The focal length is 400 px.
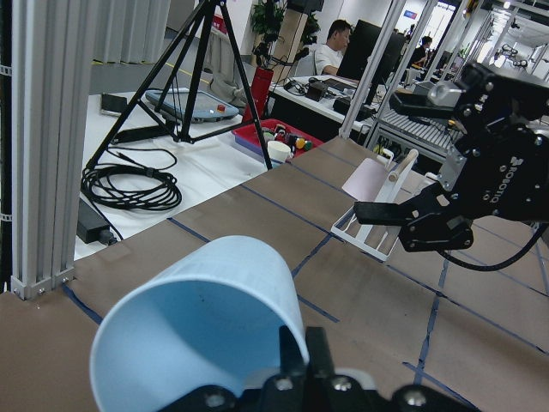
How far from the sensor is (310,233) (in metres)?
0.827

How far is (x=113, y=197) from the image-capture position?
2.631ft

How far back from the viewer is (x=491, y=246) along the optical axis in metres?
1.062

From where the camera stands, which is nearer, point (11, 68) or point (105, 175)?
point (11, 68)

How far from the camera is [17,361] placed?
16.13 inches

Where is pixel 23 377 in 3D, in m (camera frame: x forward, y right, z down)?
(0.399, -0.255, 0.171)

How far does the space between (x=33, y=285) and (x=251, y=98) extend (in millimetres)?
731

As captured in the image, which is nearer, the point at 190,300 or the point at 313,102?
the point at 190,300

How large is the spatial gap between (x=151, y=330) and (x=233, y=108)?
1439 millimetres

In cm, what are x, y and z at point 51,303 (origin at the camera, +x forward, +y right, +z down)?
(48.1, -27.2, 11.6)

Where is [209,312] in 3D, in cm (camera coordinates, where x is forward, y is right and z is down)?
(21.0, -3.5, 5.5)

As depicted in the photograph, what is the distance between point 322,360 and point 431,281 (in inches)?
29.71

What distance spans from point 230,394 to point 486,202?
26.5 cm

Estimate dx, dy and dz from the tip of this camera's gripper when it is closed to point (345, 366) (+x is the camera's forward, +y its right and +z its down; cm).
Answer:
(38.9, 8.2, 16.1)

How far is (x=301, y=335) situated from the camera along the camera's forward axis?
13.8 cm

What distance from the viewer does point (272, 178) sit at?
995mm

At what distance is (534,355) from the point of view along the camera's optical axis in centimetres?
70.9

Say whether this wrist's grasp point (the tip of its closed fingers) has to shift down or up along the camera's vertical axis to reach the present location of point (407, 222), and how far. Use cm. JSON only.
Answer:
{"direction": "up", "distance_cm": 4.5}

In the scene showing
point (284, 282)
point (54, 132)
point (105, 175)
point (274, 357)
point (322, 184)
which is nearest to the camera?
point (284, 282)

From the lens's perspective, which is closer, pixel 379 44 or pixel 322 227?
pixel 322 227

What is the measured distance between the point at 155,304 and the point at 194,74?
973 mm

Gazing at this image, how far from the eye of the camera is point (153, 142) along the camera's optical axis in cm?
113.2

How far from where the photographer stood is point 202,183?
1025 millimetres

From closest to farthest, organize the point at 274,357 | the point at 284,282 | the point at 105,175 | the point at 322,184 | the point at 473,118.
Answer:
the point at 284,282 < the point at 274,357 < the point at 473,118 < the point at 105,175 < the point at 322,184

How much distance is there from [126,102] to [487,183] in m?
1.244

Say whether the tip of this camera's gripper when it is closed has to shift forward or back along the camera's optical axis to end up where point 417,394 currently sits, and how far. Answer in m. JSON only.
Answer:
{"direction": "back", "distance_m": 0.055}

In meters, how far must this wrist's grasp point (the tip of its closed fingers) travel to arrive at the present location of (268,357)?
0.040
